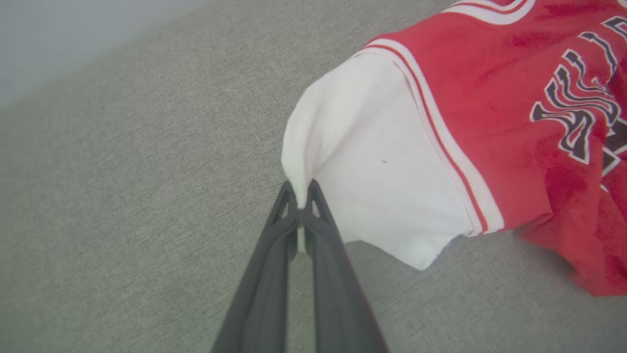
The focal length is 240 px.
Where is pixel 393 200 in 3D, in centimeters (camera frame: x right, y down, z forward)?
(4.7, 1.8, 14.1)

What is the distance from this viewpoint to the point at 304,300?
14.8 centimetres

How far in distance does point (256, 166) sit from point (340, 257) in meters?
0.13

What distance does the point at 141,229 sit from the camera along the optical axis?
17.0 centimetres

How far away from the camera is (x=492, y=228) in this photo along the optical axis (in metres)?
0.14

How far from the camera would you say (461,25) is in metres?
0.17

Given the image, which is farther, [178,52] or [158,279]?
[178,52]

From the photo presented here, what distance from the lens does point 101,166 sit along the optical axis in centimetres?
19.0

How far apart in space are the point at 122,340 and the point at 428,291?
202mm

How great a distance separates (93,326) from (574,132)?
0.36 metres

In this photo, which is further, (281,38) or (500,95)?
(281,38)

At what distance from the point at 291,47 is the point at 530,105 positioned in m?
0.20

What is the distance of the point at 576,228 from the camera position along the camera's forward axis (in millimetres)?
137

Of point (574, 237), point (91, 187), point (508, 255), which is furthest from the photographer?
point (91, 187)

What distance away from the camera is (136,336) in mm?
148

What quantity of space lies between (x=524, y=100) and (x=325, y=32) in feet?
0.57

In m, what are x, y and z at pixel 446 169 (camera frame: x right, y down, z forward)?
(0.083, 0.000, 0.147)

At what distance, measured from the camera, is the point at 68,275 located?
0.16 metres

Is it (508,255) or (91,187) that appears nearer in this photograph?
(508,255)

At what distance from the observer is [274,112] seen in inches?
7.68

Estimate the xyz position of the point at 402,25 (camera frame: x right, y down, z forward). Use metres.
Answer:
(0.083, -0.133, 0.219)

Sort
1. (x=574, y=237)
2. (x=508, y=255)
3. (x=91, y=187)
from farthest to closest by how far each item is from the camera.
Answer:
(x=91, y=187) > (x=508, y=255) > (x=574, y=237)

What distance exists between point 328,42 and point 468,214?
0.591 ft
